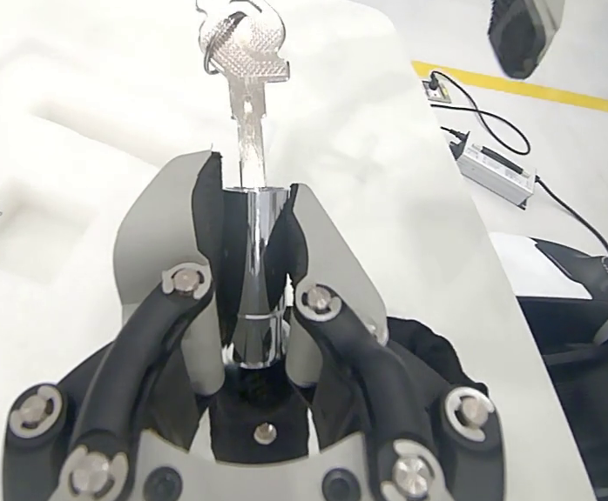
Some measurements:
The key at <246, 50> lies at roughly 10.8 cm from the camera.
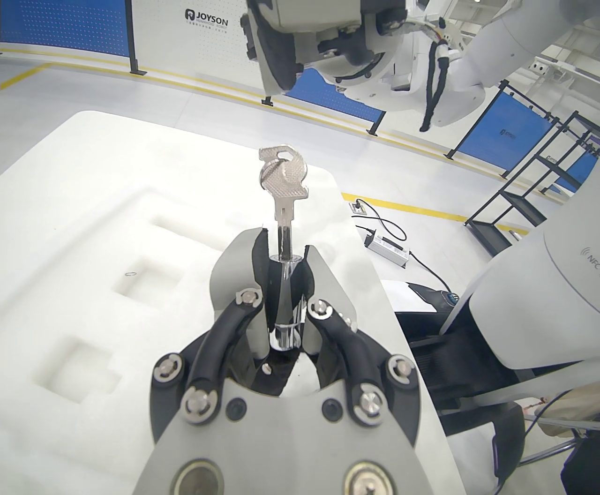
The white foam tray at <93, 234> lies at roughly 23.7 cm from the camera.
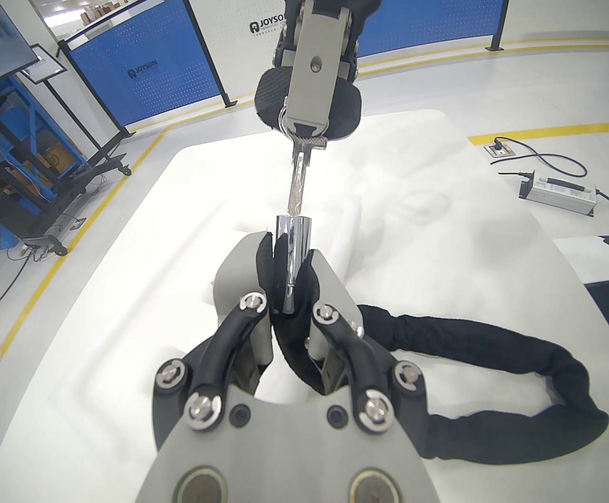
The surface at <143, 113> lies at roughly 283.0 cm from the camera.
